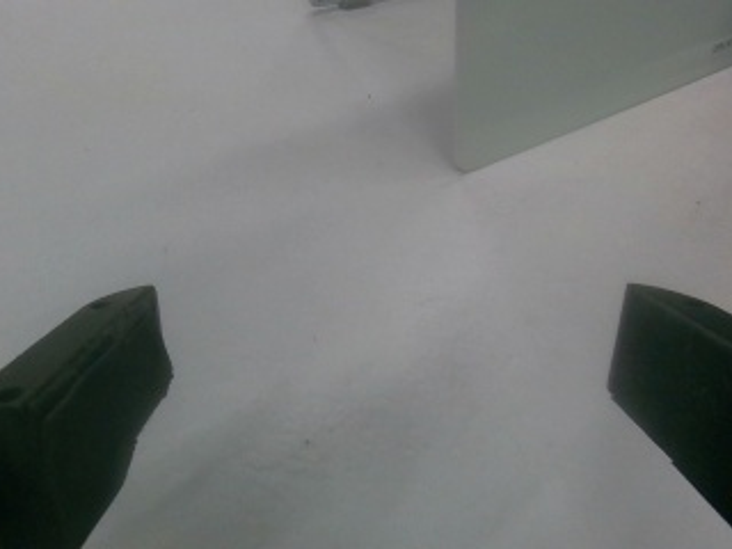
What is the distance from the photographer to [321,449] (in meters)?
0.13

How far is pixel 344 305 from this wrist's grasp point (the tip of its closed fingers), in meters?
0.04

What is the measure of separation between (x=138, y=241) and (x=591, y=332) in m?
0.15

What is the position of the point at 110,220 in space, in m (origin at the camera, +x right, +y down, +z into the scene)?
(-0.085, -0.018, 0.160)

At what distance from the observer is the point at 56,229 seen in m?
0.15

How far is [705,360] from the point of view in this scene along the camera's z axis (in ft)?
0.24

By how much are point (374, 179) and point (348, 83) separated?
64 mm

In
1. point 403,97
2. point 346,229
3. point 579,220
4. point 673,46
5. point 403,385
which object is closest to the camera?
point 403,385

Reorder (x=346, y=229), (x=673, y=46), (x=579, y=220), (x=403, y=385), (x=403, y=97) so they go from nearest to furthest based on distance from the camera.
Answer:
(x=403, y=385) < (x=346, y=229) < (x=579, y=220) < (x=403, y=97) < (x=673, y=46)

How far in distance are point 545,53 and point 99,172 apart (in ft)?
0.57

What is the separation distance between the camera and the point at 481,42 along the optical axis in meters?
0.18

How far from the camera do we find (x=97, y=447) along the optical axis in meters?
0.07

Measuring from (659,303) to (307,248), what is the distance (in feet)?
0.35

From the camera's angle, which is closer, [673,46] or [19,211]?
[19,211]

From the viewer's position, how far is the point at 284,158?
0.19 meters

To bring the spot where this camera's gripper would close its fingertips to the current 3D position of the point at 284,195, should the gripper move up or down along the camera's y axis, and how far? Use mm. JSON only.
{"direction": "up", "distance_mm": 36}

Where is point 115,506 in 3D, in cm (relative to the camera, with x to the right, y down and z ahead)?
(-5.8, 5.4, 11.1)

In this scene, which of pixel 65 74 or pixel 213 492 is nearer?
pixel 213 492

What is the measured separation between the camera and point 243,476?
0.12m

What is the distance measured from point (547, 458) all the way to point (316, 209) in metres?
0.11

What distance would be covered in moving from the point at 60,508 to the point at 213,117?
0.560 ft

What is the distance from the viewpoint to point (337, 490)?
0.12 meters

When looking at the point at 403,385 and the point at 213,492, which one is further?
the point at 403,385

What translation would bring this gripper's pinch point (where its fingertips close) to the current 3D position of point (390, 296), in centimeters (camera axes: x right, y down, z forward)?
(0.4, -0.1, 4.5)

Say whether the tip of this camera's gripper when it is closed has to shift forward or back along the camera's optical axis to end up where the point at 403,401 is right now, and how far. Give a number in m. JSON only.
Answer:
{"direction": "forward", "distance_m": 0.025}

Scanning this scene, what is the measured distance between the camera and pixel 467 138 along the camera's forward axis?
19.3 centimetres

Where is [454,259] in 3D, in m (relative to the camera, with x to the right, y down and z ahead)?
(0.030, -0.005, 0.173)
